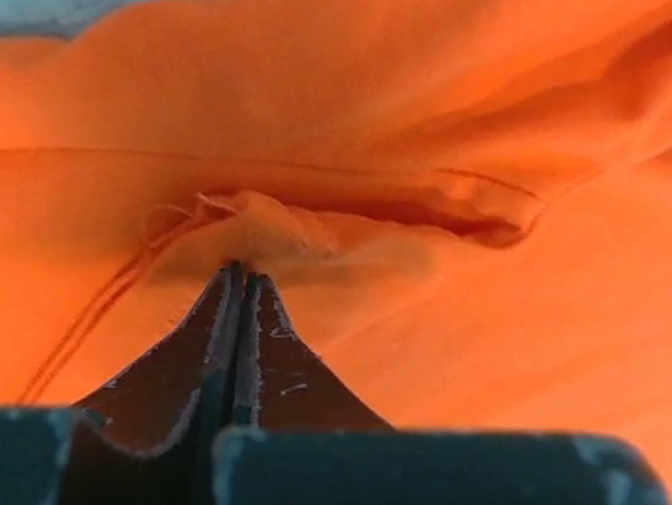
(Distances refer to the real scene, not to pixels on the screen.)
the spot at pixel <375, 45>–the spot at pixel <434, 272> distance:
6 centimetres
the spot at pixel <123, 252>–the spot at pixel <282, 252> distance:
3 centimetres
the spot at pixel <607, 32>–the spot at pixel <438, 135> distance:
4 centimetres
the spot at pixel <438, 135> camera distance:
15 centimetres
distance from camera to the spot at pixel <434, 272>:
17 centimetres
